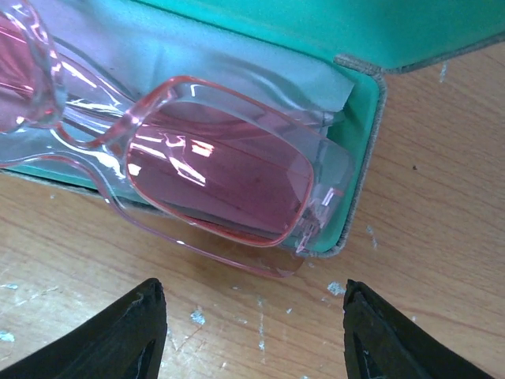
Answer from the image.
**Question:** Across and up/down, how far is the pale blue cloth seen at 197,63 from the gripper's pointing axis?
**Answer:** Shift 19 mm left and 63 mm up.

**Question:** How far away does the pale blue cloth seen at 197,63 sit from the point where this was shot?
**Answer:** Close to 95 mm.

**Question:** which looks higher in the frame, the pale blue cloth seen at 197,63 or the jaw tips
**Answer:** In the frame, the pale blue cloth seen at 197,63 appears higher than the jaw tips.

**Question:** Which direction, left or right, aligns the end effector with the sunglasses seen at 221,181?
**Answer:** The answer is left.

